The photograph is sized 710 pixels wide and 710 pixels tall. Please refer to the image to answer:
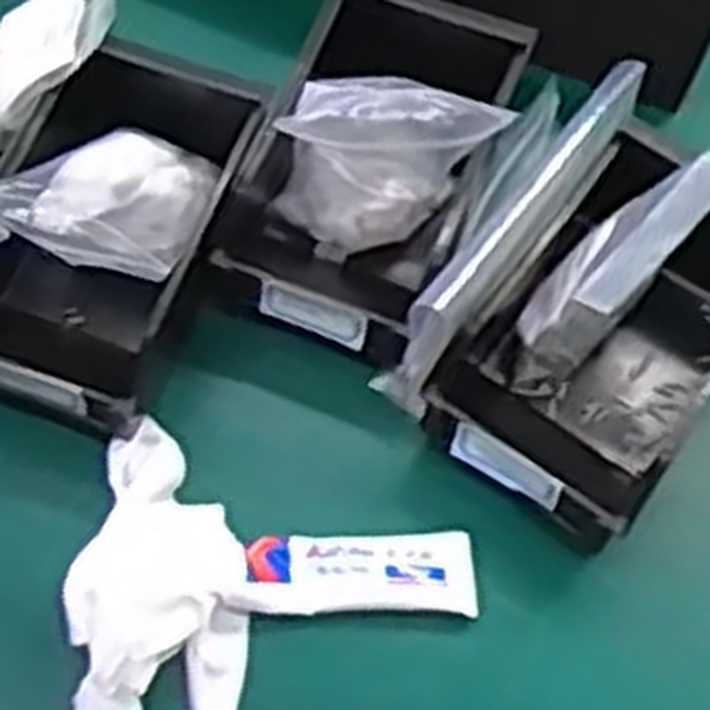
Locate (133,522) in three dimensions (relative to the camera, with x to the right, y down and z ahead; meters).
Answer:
(-0.099, 0.074, 0.627)

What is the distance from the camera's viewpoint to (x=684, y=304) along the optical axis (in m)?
0.71

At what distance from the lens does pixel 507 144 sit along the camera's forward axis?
0.71 m

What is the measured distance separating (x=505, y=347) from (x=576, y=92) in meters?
0.14

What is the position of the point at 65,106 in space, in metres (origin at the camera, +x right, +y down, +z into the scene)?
(-0.141, -0.120, 0.663)

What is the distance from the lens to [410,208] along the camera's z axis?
69.4 centimetres

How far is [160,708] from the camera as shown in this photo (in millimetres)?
597

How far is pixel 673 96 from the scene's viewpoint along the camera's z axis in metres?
0.76

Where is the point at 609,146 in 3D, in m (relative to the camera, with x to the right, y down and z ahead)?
(0.121, -0.100, 0.668)

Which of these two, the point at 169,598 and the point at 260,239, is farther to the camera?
the point at 260,239

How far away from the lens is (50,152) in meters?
0.67

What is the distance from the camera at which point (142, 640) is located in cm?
58.8

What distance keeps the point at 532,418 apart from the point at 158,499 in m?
0.19

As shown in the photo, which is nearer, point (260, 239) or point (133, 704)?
point (133, 704)

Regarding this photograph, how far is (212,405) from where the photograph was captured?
0.70 m

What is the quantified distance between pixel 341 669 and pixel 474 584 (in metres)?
0.07

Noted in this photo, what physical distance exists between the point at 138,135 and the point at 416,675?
0.28 metres

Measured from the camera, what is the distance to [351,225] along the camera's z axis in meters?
0.69

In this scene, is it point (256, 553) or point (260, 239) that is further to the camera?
point (260, 239)

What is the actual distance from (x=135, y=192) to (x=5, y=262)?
7.1cm

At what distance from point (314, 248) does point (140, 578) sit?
7.82 inches
